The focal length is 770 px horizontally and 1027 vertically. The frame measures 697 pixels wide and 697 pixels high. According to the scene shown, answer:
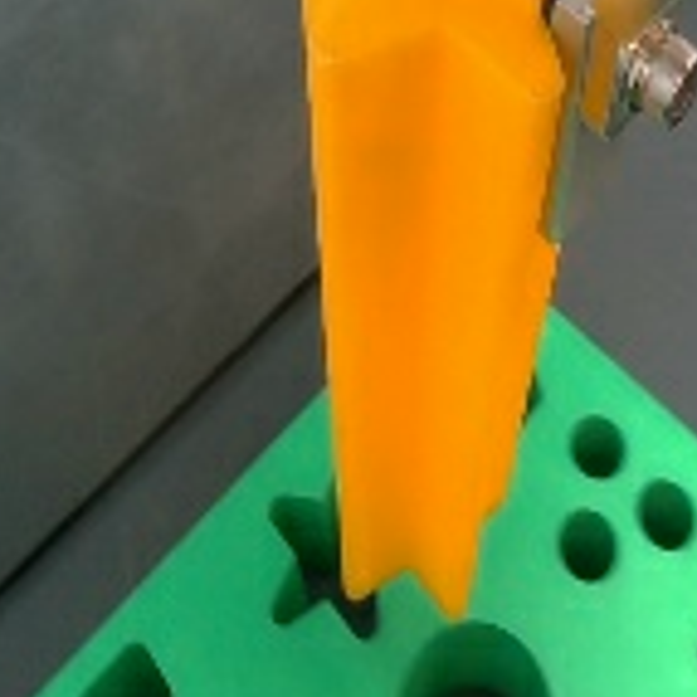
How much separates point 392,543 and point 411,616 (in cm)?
7.2

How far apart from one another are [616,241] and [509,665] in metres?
0.199

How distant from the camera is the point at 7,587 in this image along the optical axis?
0.352 m

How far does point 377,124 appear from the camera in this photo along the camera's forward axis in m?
0.120

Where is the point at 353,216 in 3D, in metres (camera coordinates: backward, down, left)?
(-0.131, -0.017, -0.001)

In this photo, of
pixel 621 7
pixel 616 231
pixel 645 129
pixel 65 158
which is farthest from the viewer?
pixel 645 129

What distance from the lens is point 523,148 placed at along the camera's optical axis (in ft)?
0.366

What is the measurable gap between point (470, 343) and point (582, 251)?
0.904ft

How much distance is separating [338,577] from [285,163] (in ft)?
0.539

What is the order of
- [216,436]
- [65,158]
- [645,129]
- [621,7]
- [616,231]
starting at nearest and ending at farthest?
1. [621,7]
2. [65,158]
3. [216,436]
4. [616,231]
5. [645,129]

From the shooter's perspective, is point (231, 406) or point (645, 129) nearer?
point (231, 406)

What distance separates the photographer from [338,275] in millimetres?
141

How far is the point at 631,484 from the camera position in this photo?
280mm

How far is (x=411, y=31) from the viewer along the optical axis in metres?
0.112

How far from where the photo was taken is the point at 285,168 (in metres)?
0.400

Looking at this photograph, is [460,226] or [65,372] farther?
[65,372]

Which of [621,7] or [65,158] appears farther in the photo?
[65,158]

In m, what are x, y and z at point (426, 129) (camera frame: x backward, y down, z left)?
(-0.123, -0.027, -0.013)

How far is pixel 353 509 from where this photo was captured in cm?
19.1

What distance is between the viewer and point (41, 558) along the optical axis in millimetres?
355

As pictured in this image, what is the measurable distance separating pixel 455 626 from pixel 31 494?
7.55 inches

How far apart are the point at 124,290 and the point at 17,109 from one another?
0.073m

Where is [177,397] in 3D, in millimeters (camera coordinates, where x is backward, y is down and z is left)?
(-375, 17, 80)
